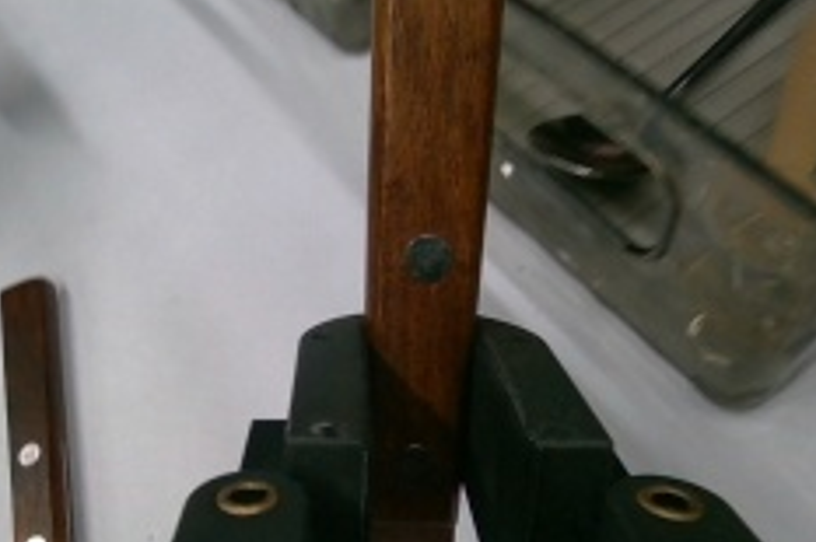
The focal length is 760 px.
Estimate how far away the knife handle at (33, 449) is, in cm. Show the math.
Real size ≈ 1.6 cm
Endpoints: (8, 451), (64, 448)
Apparent size = √((64 − 8)² + (451 − 448)²) = 56 px
Distance = focal length × real size / apparent size = 760 × 1.6 / 56 = 21.7 cm
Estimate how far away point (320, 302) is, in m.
0.225
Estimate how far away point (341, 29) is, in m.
0.272
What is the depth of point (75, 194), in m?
0.268
